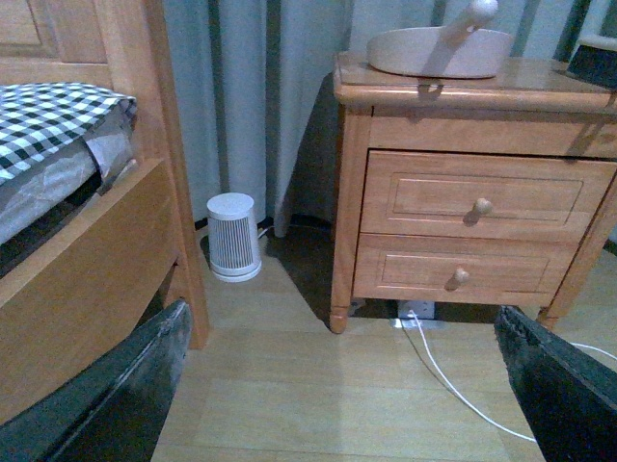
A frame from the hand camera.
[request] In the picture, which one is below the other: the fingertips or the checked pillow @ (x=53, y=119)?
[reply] The fingertips.
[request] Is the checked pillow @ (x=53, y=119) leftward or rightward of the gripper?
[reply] Left.
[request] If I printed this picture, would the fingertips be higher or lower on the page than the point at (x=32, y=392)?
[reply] Higher.
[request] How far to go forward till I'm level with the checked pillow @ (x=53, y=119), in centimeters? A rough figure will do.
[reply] Approx. 30 cm.
